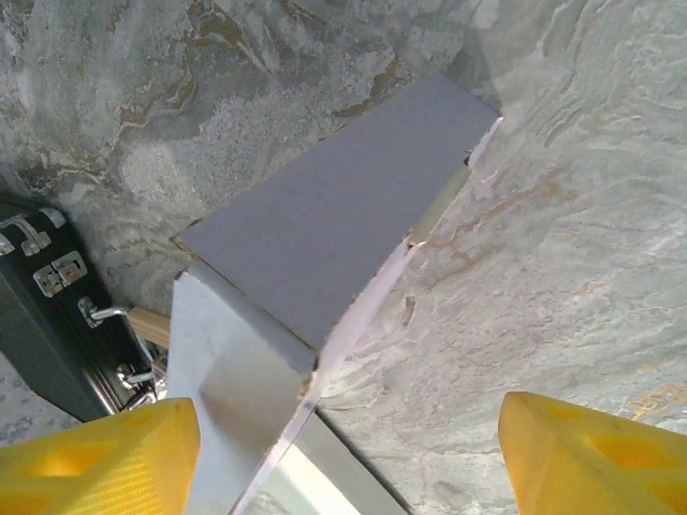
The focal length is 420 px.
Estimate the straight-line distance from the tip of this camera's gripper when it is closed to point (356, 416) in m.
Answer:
0.251

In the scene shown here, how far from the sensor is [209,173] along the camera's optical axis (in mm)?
253

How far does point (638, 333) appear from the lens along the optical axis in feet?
0.585

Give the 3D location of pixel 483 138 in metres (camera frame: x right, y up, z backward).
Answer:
(0.046, 0.039, -0.138)

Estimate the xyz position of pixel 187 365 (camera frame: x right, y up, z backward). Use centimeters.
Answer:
(-3.4, -2.3, -8.9)

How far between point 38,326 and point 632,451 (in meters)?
0.451

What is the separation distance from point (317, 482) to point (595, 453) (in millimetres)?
335

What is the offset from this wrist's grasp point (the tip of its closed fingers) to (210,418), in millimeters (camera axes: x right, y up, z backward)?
(-33, -3, -5)

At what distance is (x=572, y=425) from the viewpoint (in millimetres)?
73

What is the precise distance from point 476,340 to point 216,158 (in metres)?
0.179

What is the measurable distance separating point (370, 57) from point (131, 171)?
202 millimetres

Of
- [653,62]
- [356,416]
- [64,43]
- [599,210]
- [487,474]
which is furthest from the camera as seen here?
[356,416]

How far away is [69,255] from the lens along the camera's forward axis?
0.375 meters

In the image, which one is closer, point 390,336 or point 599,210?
point 599,210

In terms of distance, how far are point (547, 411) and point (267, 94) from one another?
0.181 metres

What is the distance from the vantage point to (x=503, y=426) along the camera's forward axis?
0.305ft

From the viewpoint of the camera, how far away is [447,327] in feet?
0.754

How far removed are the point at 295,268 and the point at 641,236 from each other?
146mm

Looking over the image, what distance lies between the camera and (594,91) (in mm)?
139

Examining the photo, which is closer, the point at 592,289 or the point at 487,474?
the point at 592,289

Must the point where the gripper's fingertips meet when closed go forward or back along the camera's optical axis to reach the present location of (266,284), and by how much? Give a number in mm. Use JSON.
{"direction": "back", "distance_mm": 22}

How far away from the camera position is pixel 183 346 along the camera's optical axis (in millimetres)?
85

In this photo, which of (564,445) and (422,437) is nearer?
(564,445)

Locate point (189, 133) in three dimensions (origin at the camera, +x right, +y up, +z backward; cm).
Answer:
(-9.1, 7.3, -24.3)

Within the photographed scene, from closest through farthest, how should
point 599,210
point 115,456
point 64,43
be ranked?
1. point 115,456
2. point 599,210
3. point 64,43

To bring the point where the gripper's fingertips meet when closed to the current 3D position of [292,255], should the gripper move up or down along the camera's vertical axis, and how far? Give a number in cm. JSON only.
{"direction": "up", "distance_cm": 3.6}

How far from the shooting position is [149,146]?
10.50 inches
